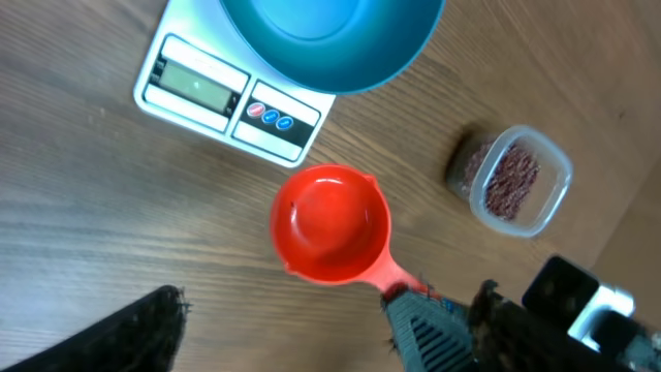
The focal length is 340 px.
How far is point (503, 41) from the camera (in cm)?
41.4
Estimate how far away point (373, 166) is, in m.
0.39
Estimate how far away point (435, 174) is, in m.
0.43
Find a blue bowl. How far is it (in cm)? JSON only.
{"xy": [341, 44], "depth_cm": 27.9}
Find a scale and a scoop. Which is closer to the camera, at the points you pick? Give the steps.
Scale: at (210, 88), depth ≈ 27.0 cm
Scoop: at (328, 211), depth ≈ 18.3 cm
Depths: 18.3 < 27.0
Closer to the camera: scoop
